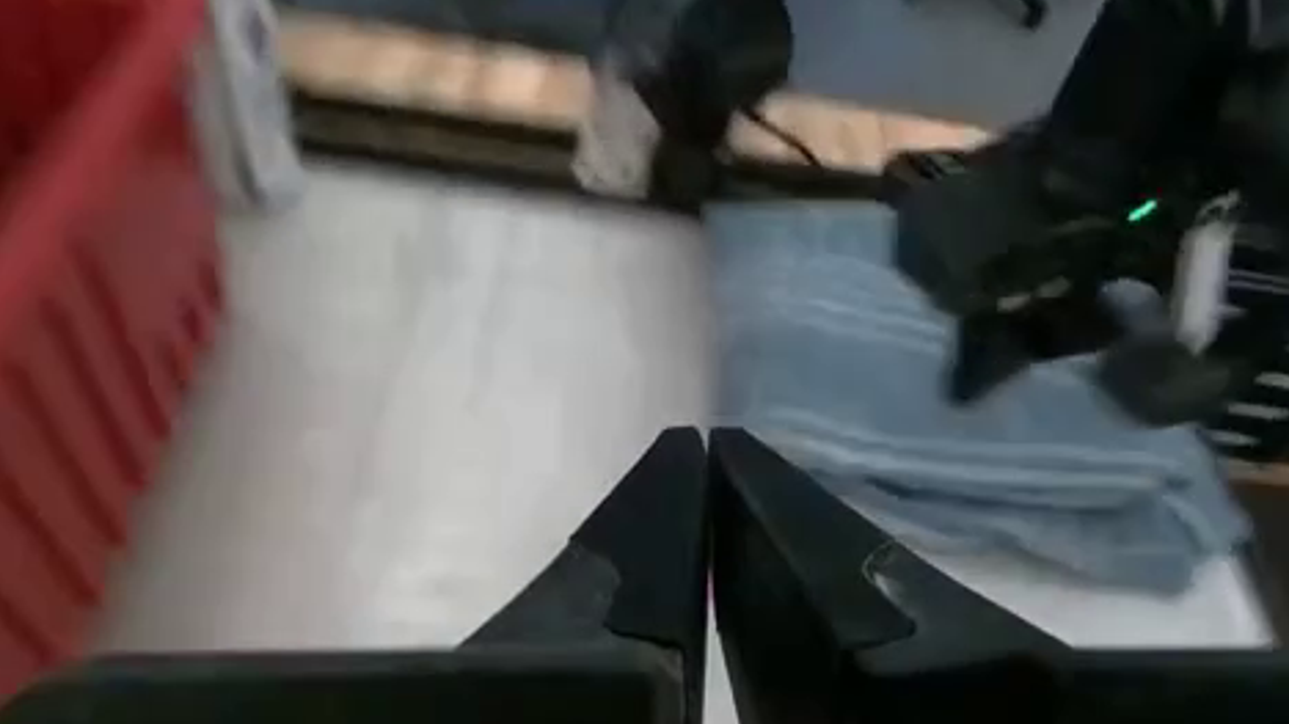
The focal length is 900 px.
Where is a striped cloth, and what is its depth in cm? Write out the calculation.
Position in the image: (1025, 472)
Opposite edges: (711, 246), (1178, 588)
Size in the image = sqrt((1178 - 711)**2 + (588 - 246)**2) = 579 px
True size ~ 35.6 cm
Distance from the camera = focal length * true size / size in the image = 900 * 35.6 / 579 = 55.3 cm
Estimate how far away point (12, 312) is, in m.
0.305
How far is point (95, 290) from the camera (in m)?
0.382
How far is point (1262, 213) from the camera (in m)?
0.315
